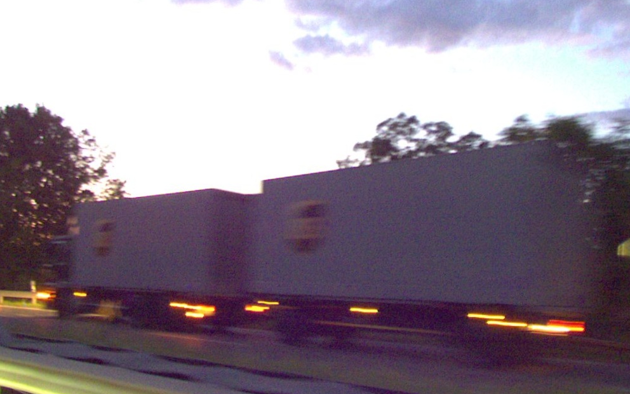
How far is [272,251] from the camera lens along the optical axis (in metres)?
17.6

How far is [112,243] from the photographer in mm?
19928

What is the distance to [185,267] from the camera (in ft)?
56.9

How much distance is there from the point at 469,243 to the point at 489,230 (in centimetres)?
45

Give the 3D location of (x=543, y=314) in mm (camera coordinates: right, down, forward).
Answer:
(4118, 2052, 11348)

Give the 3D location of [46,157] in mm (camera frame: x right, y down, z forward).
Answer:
(-16341, -2262, 38540)

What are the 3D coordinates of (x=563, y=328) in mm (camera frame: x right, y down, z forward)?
(4252, 2196, 10781)

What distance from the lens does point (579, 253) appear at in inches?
413

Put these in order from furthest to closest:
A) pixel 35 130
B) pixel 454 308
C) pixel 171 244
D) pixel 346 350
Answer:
pixel 35 130 → pixel 171 244 → pixel 346 350 → pixel 454 308

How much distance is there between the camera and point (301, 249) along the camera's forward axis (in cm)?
1457

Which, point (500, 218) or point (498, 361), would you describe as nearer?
point (500, 218)

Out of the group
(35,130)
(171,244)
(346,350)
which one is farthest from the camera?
(35,130)

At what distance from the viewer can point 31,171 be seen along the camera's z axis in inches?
1408

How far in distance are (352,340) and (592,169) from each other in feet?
23.3

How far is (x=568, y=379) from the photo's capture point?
10.1 meters

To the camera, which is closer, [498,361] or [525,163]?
[525,163]

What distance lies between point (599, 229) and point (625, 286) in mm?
1534

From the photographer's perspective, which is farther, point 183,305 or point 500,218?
point 183,305

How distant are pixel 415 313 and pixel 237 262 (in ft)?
18.4

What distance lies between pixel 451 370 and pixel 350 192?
4.35 metres

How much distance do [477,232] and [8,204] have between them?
30693mm

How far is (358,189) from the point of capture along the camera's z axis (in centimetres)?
1359

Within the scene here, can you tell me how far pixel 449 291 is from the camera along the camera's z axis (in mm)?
11756
